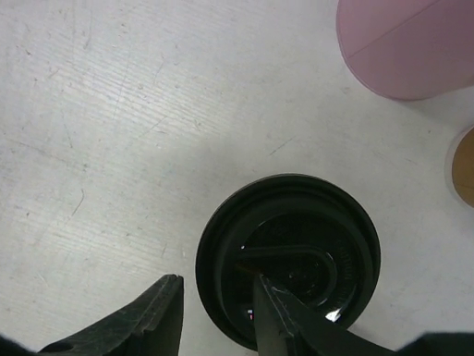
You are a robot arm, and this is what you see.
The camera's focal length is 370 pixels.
Centering the tool tip on the pink cup calls for a sideways translation of 10.2 cm to the right.
The forward distance from the fingertips along the tool axis to the pink cup is 10.3 cm.
